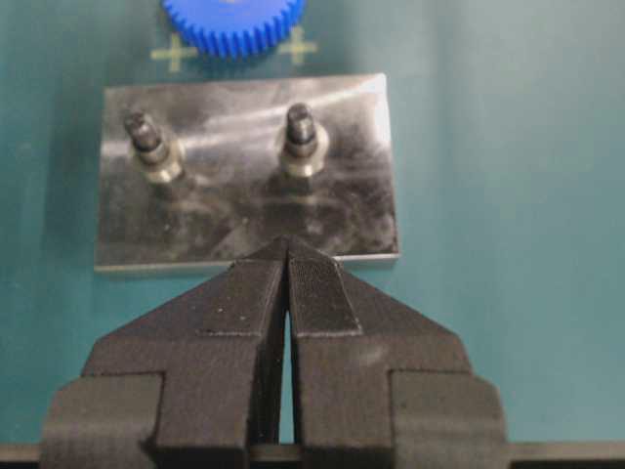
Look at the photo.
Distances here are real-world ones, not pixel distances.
If I drew a straight line from the spot at (x=530, y=122) to the spot at (x=293, y=27), how long would it be?
14.8 cm
Find the distance between the spot at (x=28, y=208) and the camera.
34.6 cm
Please report the distance between the lens and the spot at (x=92, y=198).
34.6 cm
How far is the spot at (x=485, y=254) from me, looking through this camera?
32.6 cm
Please compare the spot at (x=145, y=77) and the spot at (x=337, y=194) and say which is nearer to the camera.
The spot at (x=337, y=194)
Depth to the spot at (x=293, y=27), please.
37.2 cm
For this image, is the spot at (x=530, y=122) less than 69 cm away from the camera? (yes/no)
Yes
Calculate the distance from the spot at (x=28, y=208) to the spot at (x=485, y=254).
25.1 cm
